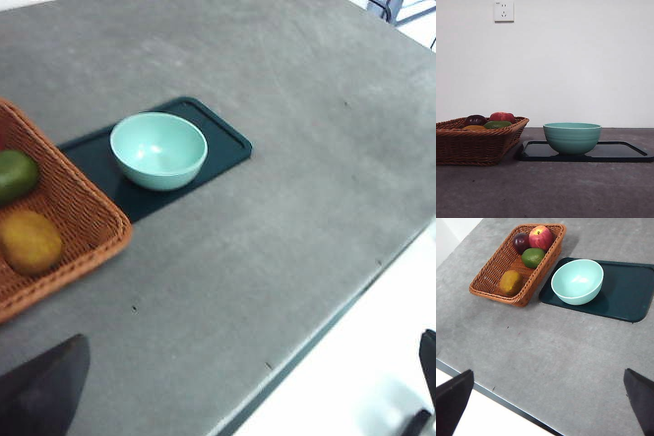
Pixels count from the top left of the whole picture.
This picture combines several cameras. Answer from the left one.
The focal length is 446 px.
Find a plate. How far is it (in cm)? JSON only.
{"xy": [219, 138], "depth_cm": 68.9}
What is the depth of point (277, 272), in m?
0.555
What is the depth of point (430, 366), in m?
0.115
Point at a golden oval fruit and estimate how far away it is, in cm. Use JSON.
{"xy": [30, 242], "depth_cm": 44.9}
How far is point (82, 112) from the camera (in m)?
0.666
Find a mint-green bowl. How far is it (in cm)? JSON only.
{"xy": [158, 150], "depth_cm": 62.6}
